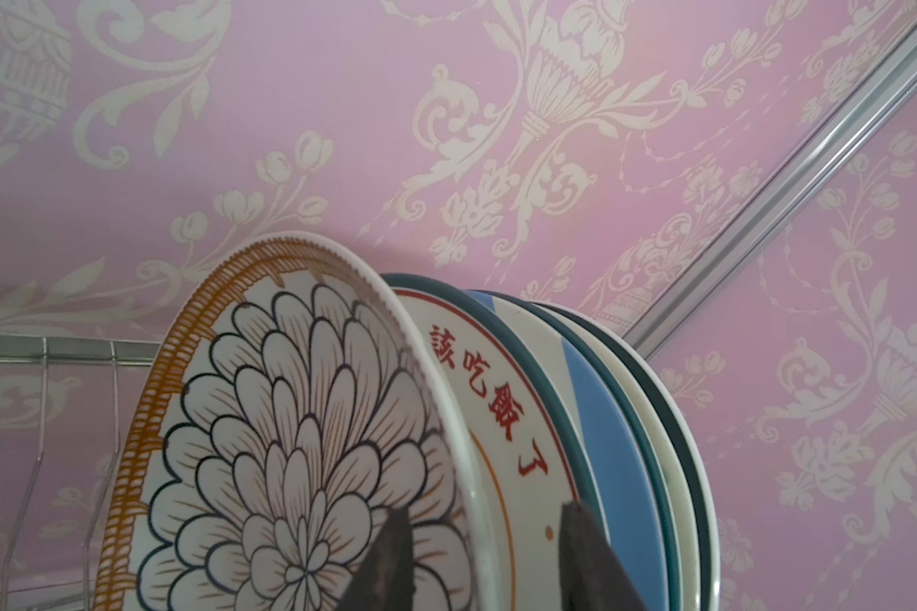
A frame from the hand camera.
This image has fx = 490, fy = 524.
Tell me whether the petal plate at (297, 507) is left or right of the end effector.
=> left
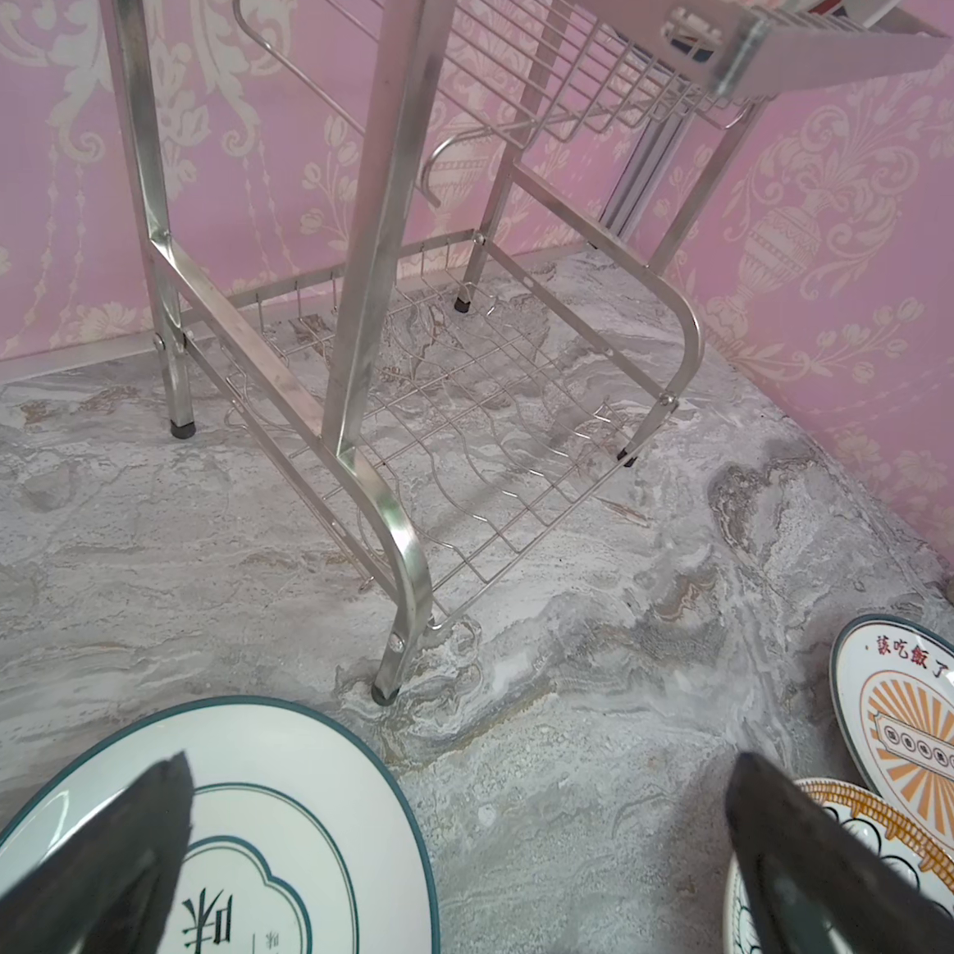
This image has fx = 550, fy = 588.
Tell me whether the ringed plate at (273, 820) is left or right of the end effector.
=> left
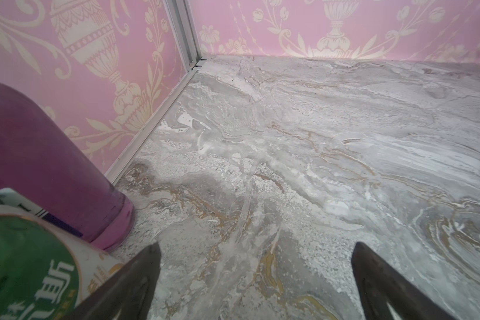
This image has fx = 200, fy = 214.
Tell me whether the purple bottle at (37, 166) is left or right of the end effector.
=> left
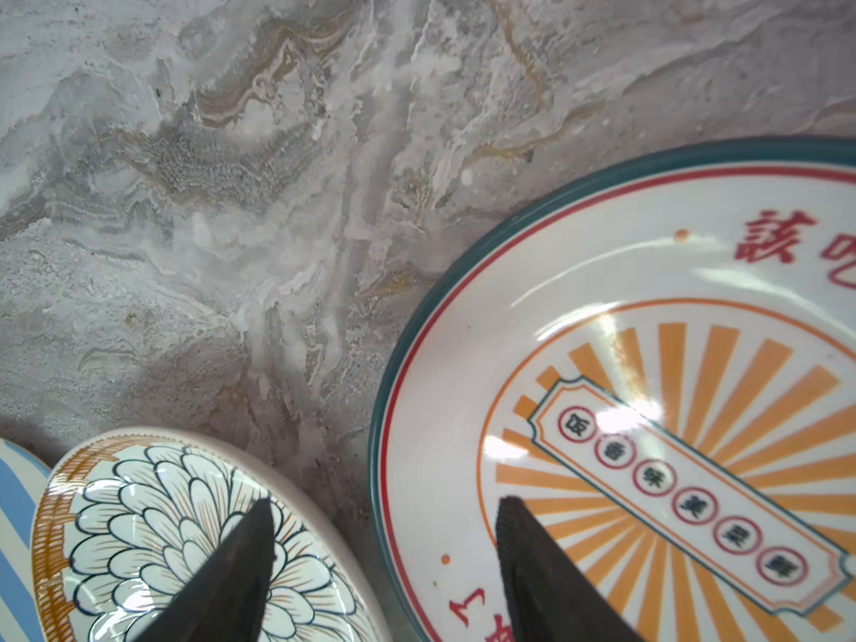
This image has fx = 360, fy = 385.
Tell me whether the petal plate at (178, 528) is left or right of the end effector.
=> left
